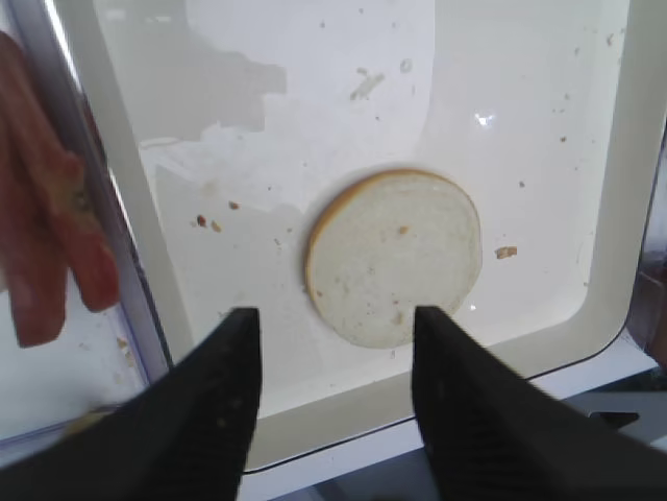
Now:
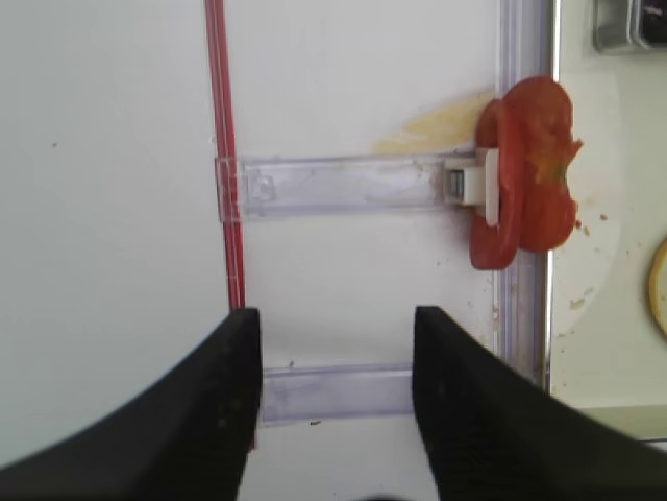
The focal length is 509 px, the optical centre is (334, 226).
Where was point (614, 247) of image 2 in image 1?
[257, 239]
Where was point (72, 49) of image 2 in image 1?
out of view
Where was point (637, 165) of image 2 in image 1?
[262, 131]
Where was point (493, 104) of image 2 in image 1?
out of view
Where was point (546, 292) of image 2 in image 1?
[178, 312]
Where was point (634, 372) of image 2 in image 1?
[313, 365]
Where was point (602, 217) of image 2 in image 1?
[233, 205]
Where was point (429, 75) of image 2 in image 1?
out of view
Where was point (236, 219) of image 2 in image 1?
out of view
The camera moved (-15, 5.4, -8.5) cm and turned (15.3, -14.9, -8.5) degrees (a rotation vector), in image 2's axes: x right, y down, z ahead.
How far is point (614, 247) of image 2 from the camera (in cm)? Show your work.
In image 1: (257, 239)
Lens distortion: small
Corrected for the turn = (257, 239) rotated by (-15.3, 14.9, 8.5) degrees = (378, 377)
Shift in x = 378 - 614 = -236 px
Pixels from centre = 378 - 334 = 44 px
Depth = (focal length × move right - pixels from centre × move ahead) / shift = (509 × (-15) - 44 × (-8.5)) / (-236) = (-7635 - (-374)) / (-236) = -7261 / (-236) = 30.8 cm
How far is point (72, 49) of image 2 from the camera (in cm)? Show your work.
In image 1: out of view, so can't triangulate
Depth by eye ≈ 29.1 cm
